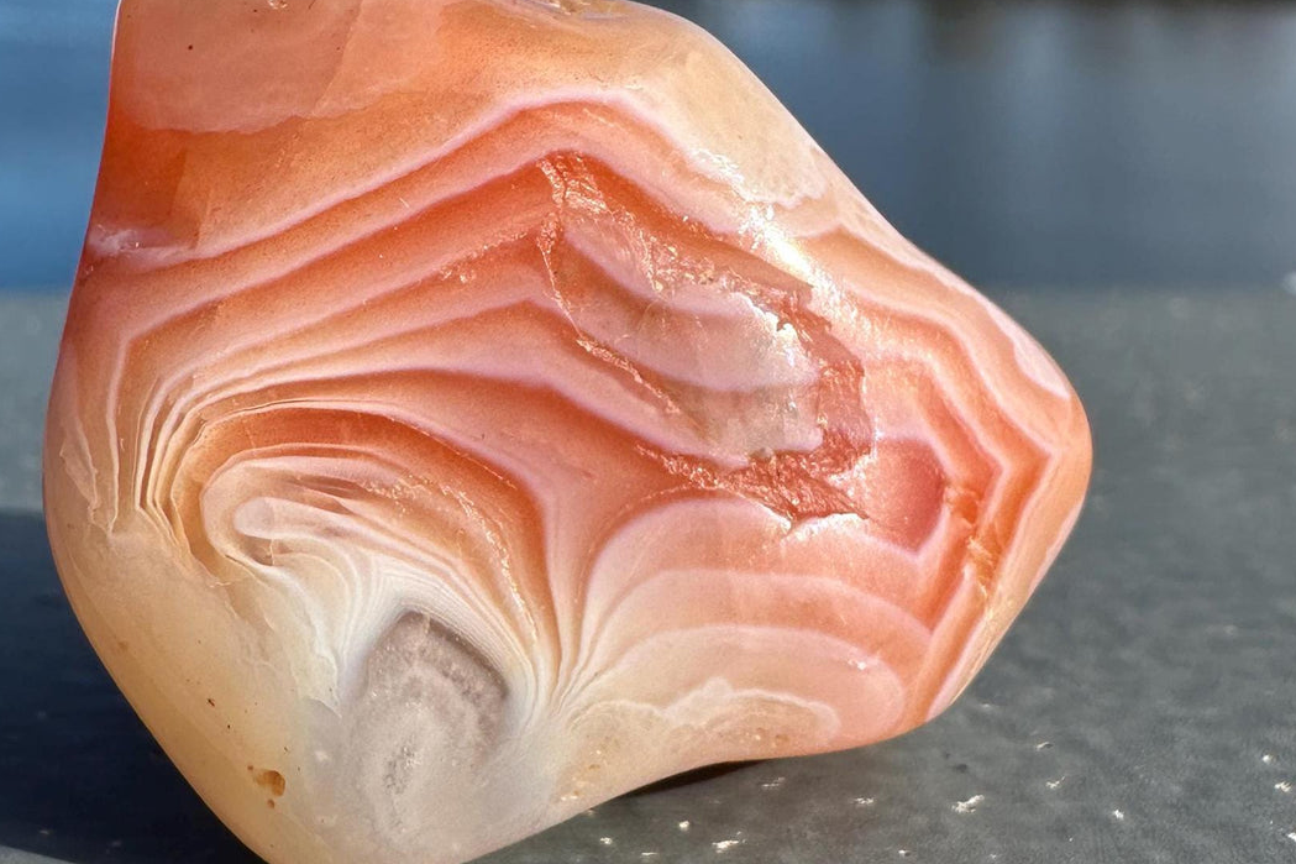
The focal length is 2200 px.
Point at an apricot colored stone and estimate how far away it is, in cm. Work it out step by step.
Location: (509, 409)
Edge pixels: (95, 209), (995, 638)
Apparent size = sqrt((995 - 95)**2 + (638 - 209)**2) = 997 px
Physical size ~ 4.4 cm
Depth = focal length * physical size / apparent size = 2200 * 4.4 / 997 = 9.7 cm
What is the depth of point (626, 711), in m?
0.10
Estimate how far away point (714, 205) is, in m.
0.10
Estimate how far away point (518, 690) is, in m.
0.10
